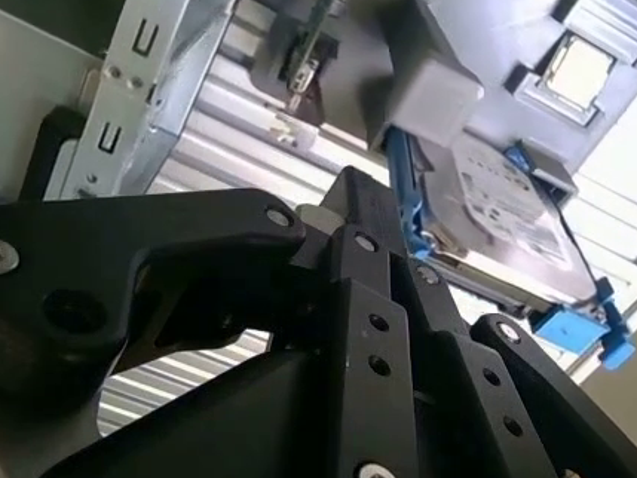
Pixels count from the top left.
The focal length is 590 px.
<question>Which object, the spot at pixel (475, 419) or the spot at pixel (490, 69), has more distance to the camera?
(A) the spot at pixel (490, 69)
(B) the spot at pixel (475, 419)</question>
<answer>A</answer>
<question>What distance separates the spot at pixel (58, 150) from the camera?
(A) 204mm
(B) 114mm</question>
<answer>A</answer>
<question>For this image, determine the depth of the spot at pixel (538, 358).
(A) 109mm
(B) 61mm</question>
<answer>A</answer>
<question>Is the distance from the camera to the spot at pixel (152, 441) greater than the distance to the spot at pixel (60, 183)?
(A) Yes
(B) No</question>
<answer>B</answer>
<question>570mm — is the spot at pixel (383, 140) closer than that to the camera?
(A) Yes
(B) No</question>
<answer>A</answer>
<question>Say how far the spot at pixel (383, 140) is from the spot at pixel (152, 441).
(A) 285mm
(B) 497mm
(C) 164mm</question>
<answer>A</answer>
